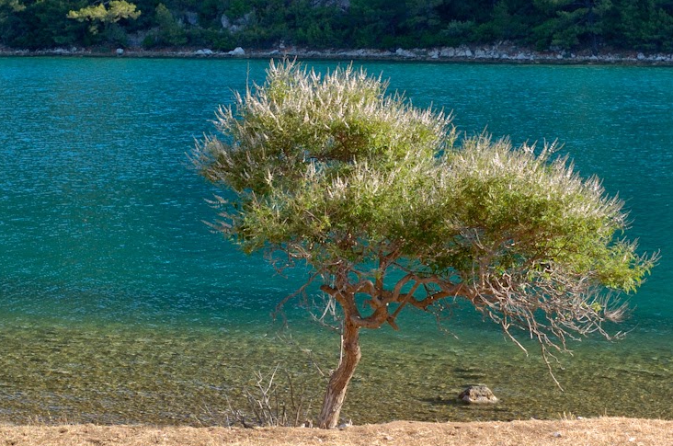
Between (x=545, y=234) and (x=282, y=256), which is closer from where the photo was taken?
(x=545, y=234)

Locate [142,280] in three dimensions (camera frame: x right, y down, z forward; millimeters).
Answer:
(-6392, 1916, 31210)

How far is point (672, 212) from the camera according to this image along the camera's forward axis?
41320 millimetres

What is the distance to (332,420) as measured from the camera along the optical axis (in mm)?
17496

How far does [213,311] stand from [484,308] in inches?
480

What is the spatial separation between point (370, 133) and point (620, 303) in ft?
50.2

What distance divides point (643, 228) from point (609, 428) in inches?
935

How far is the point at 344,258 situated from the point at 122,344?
10.8m

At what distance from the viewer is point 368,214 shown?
15.1 m

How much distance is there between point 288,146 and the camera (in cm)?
1629

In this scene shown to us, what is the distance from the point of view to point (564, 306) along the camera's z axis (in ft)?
50.7

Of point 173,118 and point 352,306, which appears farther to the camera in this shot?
point 173,118

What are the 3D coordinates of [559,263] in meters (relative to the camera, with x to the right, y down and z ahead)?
(3.61, 0.66, 15.10)

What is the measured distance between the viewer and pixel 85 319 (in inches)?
1054

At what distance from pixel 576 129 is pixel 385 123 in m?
49.6

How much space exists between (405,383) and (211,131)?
147 feet

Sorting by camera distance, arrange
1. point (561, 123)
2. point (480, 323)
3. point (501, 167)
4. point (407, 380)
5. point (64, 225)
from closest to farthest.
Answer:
point (501, 167), point (407, 380), point (480, 323), point (64, 225), point (561, 123)

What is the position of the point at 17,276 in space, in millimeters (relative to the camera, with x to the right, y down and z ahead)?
(-10586, 1775, 31526)

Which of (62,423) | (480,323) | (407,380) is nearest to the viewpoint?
(62,423)

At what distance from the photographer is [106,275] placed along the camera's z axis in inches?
1258

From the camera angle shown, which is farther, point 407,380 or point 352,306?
point 407,380

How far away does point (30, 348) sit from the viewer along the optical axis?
79.2 feet

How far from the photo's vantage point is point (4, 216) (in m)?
40.8
